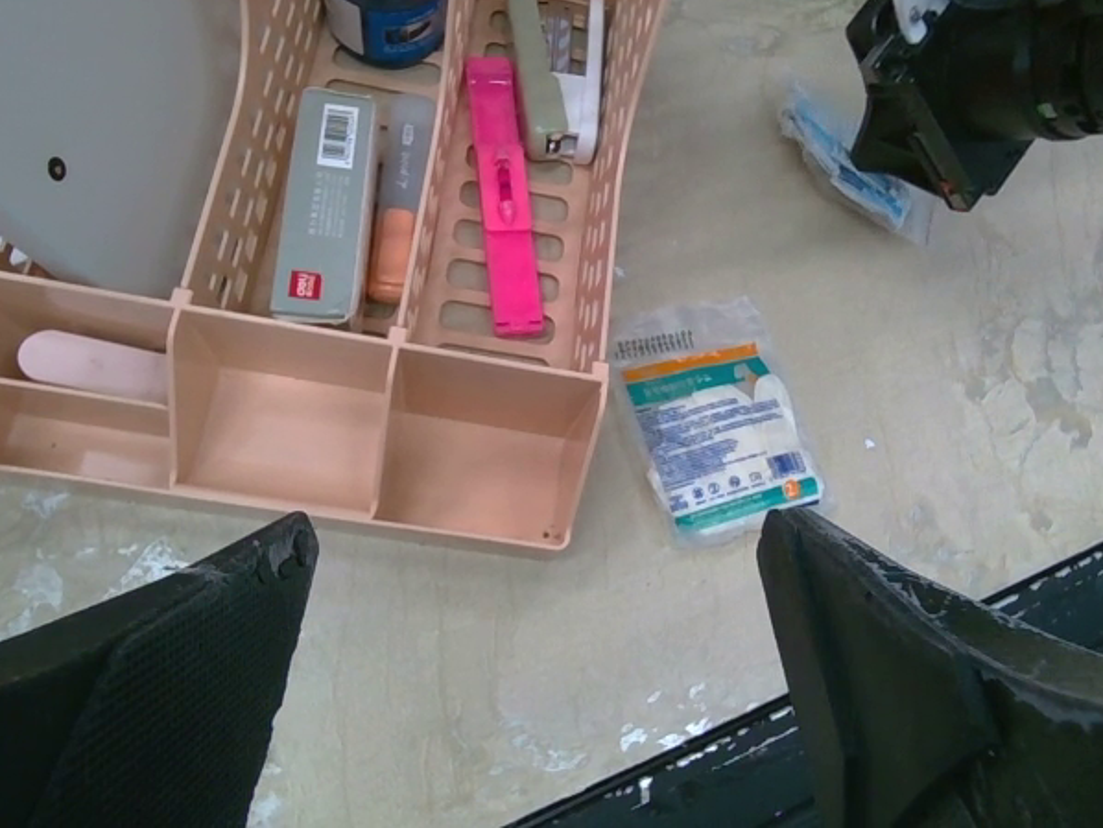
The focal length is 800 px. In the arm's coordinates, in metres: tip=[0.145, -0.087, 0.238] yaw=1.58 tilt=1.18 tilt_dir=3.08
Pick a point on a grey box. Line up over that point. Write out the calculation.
Grey box: pixel (331, 187)
Spot straight below the gripper: (479, 614)
Gap right in the picture: about -0.077 m
Gap up in the picture: about 0.175 m
Picture right, in the arm's axes = (cos(yaw), sin(yaw)) = (cos(1.58), sin(1.58)) = (-0.009, 1.000)
Picture up, in the arm's axes = (-sin(yaw), cos(yaw)) = (-1.000, -0.009)
Move = gap right * picture right + gap up * picture up = -0.077 * (-0.009, 1.000) + 0.175 * (-1.000, -0.009) = (-0.174, -0.079) m
New position = tip + move = (0.145, -0.087) + (-0.174, -0.079) = (-0.029, -0.166) m
Length of the move = sqrt((-0.174)^2 + (-0.079)^2) = 0.191 m
Lined up to begin with (within 0.02 m)? 0.191 >= 0.02, so no
